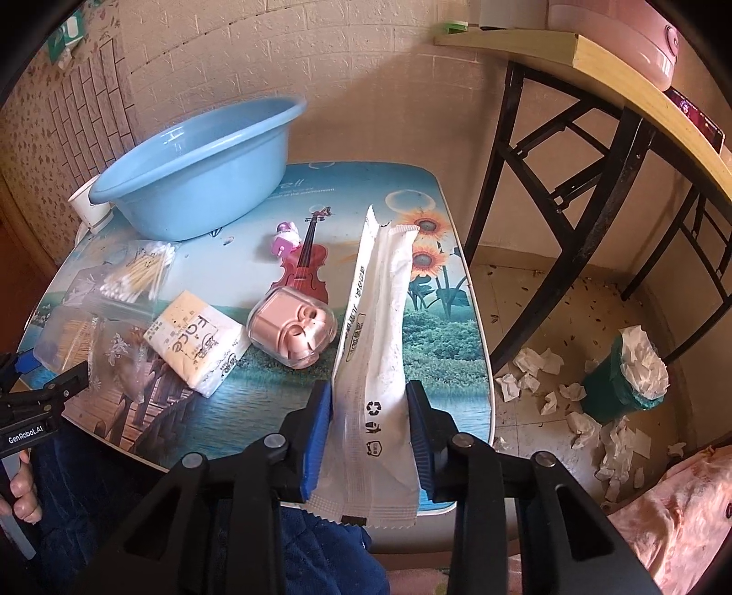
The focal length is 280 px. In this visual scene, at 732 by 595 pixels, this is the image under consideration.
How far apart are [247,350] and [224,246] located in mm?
118

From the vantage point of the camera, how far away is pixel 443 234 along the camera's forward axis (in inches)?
9.04

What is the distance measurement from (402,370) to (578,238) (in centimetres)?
32.8

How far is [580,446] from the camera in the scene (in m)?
0.57

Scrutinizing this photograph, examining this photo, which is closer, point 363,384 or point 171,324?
point 363,384

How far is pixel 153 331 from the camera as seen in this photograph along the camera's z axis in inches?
5.60

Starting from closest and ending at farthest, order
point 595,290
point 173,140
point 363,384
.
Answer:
1. point 363,384
2. point 173,140
3. point 595,290

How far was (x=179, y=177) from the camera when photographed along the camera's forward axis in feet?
0.52

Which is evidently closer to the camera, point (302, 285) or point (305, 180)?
point (302, 285)

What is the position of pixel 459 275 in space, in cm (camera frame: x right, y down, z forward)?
(6.9, -2.9, 19.9)

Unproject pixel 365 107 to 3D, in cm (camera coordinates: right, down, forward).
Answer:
(-0.3, -51.8, 56.3)

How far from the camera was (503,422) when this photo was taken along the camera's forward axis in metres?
0.65

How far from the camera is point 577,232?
0.905 feet

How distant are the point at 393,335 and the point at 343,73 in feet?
2.28

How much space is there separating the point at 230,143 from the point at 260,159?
0.06 m

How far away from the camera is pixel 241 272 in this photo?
0.20 m

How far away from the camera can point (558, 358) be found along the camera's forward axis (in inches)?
28.67
